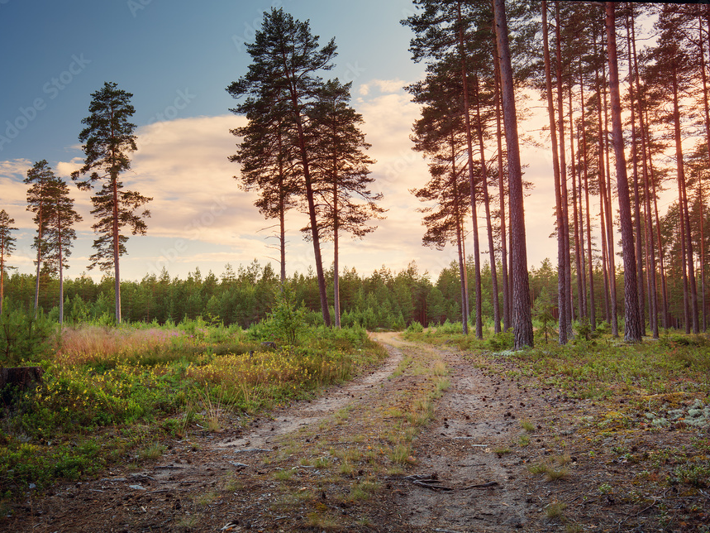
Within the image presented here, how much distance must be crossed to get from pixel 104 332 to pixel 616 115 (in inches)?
811

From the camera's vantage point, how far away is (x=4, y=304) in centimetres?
829

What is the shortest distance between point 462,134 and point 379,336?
21.2 metres

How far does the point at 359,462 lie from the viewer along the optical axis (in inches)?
211

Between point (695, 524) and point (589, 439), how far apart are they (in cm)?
202

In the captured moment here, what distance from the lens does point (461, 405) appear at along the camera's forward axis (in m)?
8.46

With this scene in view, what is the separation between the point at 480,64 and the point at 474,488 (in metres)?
20.9

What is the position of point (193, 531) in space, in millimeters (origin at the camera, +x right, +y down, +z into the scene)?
(-1500, 2474, 3824)

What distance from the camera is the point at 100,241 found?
94.2 feet

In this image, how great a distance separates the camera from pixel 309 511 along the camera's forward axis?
4060 mm

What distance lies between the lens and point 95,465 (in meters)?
5.25

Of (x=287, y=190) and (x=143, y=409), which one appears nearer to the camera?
(x=143, y=409)

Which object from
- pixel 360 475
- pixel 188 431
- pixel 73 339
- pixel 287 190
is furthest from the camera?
pixel 287 190

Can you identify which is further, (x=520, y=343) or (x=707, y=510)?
(x=520, y=343)

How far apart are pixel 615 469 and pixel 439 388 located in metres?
5.53

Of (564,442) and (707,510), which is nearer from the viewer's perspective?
(707,510)

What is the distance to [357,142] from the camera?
957 inches

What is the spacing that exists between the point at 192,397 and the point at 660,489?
7.61 m

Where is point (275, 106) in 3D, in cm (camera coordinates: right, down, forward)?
(-417, -847, 2156)

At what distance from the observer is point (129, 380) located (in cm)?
855

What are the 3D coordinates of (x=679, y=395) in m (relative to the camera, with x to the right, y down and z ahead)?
(5.28, 2.09, 6.46)

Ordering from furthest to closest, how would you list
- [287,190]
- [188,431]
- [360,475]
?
[287,190] > [188,431] > [360,475]

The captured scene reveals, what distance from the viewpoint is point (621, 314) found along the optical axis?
58245mm
